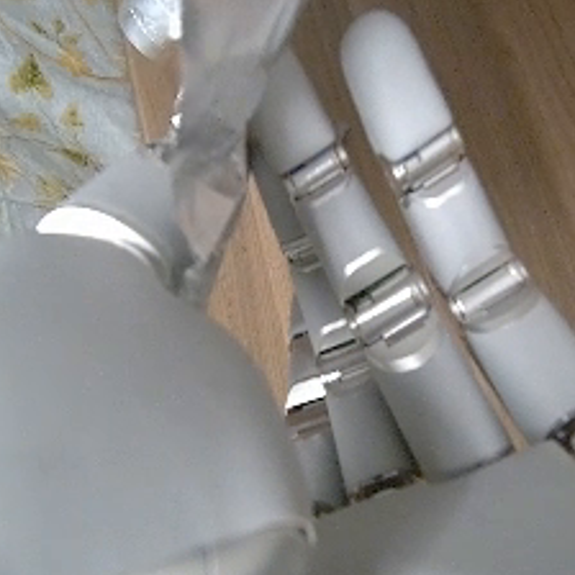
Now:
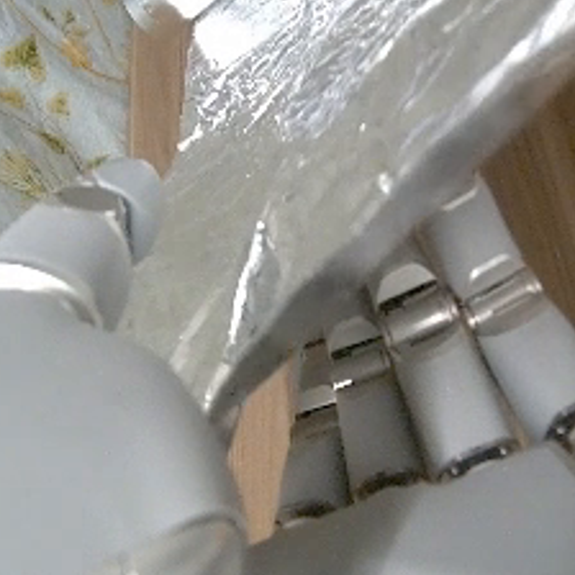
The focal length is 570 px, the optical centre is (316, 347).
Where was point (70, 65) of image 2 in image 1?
[71, 75]
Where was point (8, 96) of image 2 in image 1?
[25, 121]
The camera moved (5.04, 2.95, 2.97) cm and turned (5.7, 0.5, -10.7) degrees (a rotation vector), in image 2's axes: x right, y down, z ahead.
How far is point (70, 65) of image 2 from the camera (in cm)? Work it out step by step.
In image 1: (71, 75)
Lens distortion: small, but non-square pixels can throw off triangulation
Estimated depth ≈ 68.5 cm
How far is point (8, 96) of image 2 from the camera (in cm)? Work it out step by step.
In image 1: (25, 121)
Lens distortion: small, but non-square pixels can throw off triangulation
Estimated depth ≈ 61.6 cm
